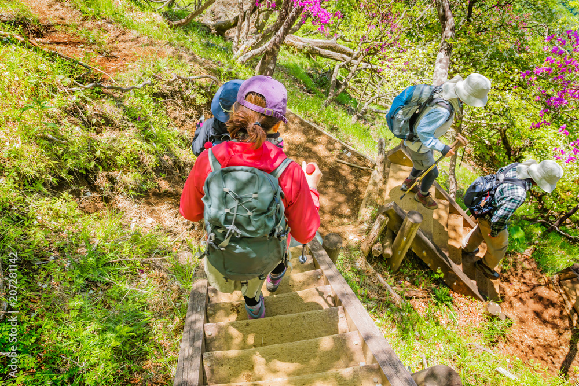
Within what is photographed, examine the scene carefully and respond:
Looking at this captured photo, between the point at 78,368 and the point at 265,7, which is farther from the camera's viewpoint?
the point at 265,7

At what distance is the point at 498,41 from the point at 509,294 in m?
5.99

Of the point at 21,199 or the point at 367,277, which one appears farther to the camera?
the point at 367,277

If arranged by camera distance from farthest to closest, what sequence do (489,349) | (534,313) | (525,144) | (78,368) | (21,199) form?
1. (525,144)
2. (534,313)
3. (489,349)
4. (21,199)
5. (78,368)

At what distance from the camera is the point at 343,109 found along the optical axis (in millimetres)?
10109

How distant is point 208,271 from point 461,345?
13.0 ft

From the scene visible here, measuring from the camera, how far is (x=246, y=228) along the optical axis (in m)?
1.69

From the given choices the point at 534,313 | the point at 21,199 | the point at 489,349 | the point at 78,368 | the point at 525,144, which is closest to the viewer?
the point at 78,368

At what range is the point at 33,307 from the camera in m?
2.37

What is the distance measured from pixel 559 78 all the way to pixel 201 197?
8633 mm

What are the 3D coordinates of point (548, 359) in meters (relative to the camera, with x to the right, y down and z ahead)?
(4.40, 2.83, 4.77)

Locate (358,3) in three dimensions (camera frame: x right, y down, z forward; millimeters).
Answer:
(2201, -6022, 8938)

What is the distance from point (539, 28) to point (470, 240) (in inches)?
300

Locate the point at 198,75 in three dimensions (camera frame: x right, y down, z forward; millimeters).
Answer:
(-1794, -2312, 5527)

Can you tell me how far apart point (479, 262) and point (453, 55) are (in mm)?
5284

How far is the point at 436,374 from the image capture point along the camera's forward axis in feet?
6.75

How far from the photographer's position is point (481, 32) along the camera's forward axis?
24.7ft

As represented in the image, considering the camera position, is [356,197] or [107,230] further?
[356,197]

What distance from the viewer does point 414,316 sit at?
430 centimetres

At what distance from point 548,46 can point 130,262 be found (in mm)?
10283

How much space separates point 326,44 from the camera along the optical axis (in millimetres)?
9398

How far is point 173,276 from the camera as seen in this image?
325 cm

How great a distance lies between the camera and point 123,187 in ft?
12.1
